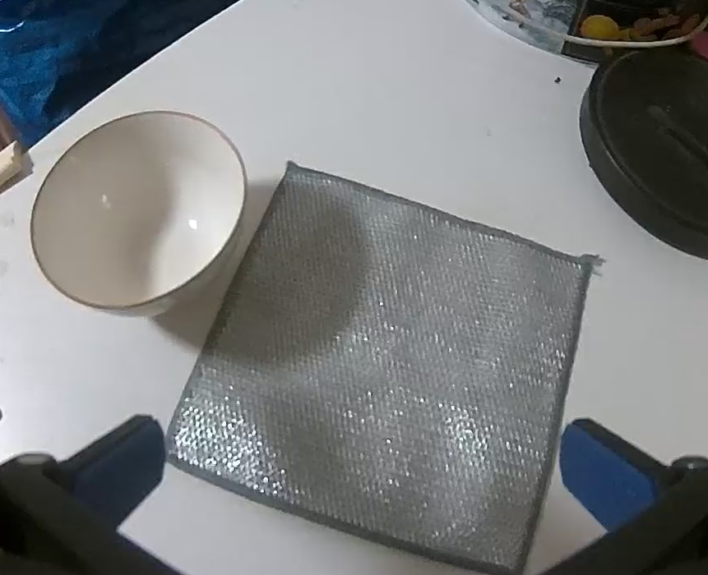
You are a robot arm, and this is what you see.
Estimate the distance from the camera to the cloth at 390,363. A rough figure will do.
12 inches
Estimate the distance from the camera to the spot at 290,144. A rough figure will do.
15 inches
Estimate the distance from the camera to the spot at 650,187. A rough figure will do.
13 inches
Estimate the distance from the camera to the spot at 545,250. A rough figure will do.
14 inches
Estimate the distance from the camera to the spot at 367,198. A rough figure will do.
14 inches
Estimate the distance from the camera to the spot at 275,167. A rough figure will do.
15 inches
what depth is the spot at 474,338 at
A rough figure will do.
13 inches
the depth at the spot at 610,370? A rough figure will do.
12 inches
